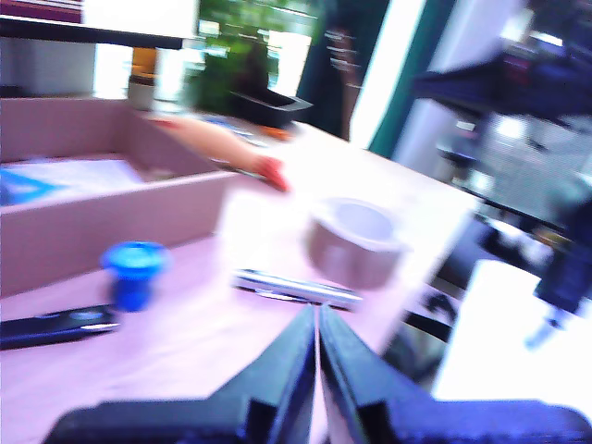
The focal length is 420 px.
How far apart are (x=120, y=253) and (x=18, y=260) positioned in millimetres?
67

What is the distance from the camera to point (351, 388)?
83mm

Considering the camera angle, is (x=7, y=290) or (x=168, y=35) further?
(x=168, y=35)

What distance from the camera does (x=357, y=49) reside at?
1180mm

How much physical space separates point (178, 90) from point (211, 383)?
64.7cm

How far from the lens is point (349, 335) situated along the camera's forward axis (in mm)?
108

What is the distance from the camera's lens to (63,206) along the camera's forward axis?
28.8 centimetres

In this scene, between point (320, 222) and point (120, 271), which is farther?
point (320, 222)

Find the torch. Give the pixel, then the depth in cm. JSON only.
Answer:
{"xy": [296, 289], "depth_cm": 35.7}

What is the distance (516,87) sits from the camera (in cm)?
35.2

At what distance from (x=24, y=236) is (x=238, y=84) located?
59.8cm

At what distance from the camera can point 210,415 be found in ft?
0.183

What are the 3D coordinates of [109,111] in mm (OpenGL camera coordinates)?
(-233, 141, -498)

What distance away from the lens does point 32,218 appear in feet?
0.909

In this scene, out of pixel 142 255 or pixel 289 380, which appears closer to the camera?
pixel 289 380

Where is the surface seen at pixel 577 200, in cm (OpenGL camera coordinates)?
(27.5, 3.0, -42.7)

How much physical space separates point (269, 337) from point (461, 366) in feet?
0.536

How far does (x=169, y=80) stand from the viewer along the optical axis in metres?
0.772
